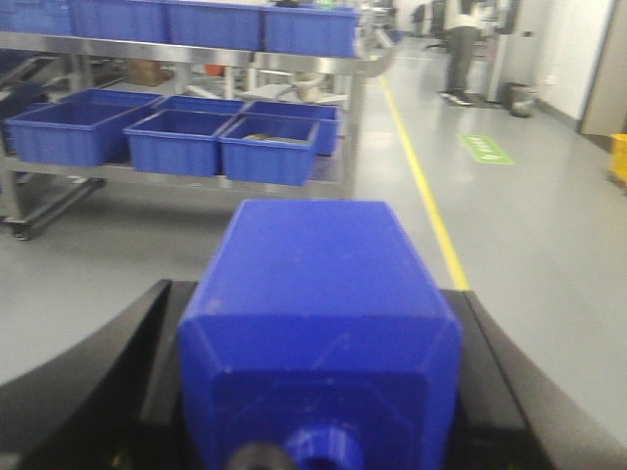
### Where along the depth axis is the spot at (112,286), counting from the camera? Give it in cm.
188.1 centimetres.

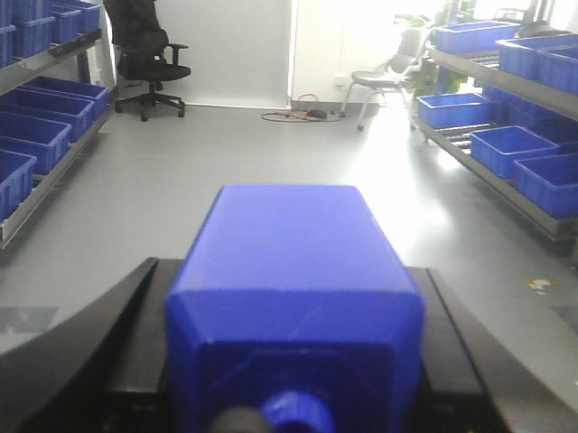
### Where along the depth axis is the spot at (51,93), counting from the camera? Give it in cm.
290.5 centimetres.

